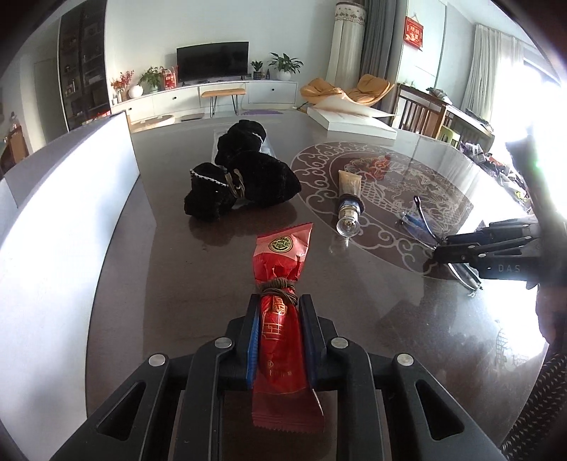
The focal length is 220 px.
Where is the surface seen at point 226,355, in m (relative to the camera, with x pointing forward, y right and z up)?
(0.071, -0.019, -0.040)

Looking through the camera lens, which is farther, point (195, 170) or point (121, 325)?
point (195, 170)

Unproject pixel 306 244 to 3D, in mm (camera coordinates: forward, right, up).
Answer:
(136, 18, 1)

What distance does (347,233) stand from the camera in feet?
0.633

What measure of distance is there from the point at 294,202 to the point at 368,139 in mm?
336

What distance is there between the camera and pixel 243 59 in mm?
1929

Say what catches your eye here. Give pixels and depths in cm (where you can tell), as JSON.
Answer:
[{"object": "white box", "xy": [71, 199]}, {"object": "red packet", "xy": [280, 319], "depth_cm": 10.0}]

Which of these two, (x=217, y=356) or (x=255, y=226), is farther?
(x=255, y=226)

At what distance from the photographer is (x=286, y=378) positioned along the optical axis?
0.083 m

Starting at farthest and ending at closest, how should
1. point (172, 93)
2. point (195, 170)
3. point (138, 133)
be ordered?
1. point (172, 93)
2. point (138, 133)
3. point (195, 170)

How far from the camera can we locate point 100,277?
0.492ft

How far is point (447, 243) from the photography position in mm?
195

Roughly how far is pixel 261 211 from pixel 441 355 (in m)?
0.218

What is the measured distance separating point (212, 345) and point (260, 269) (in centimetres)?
5.9

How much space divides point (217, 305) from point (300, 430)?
101 millimetres

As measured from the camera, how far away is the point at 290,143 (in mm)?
354

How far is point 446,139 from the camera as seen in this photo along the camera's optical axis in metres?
1.532

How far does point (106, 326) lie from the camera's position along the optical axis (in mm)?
122
